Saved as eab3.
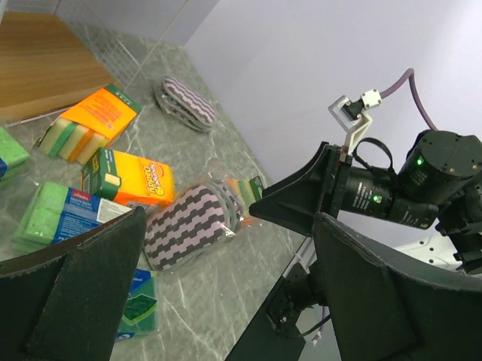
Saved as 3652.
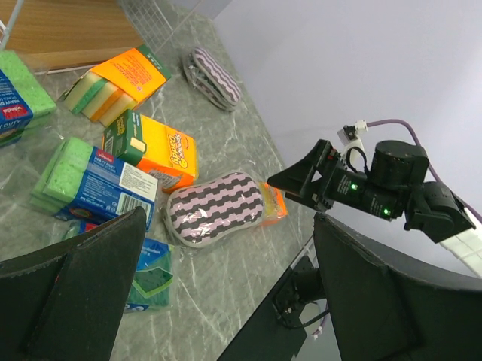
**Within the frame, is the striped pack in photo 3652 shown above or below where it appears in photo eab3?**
below

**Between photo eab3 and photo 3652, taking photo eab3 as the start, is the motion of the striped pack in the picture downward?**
yes

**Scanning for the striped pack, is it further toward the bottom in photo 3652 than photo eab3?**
yes

